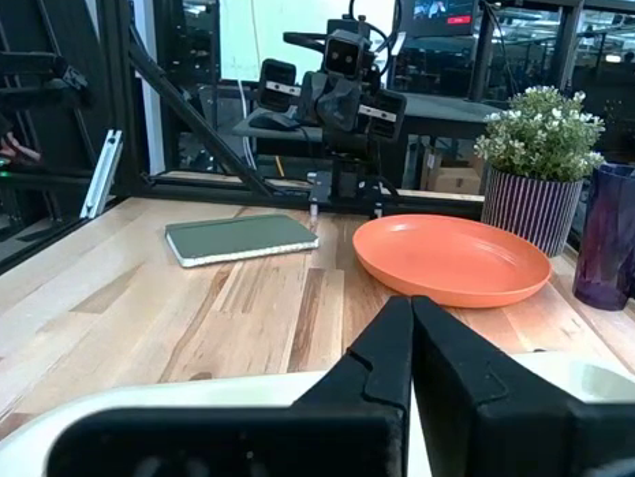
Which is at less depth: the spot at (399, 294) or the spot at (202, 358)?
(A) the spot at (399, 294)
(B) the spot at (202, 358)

B

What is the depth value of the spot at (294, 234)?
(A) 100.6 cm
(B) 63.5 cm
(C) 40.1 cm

B

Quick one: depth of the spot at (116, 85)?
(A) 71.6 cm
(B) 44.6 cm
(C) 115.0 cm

A

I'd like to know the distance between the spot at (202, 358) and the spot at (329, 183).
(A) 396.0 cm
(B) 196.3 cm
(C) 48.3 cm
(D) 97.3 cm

C

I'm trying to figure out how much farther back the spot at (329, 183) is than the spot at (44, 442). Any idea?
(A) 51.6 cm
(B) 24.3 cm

A

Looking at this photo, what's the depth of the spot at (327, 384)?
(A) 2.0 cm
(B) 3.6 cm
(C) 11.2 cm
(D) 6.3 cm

D

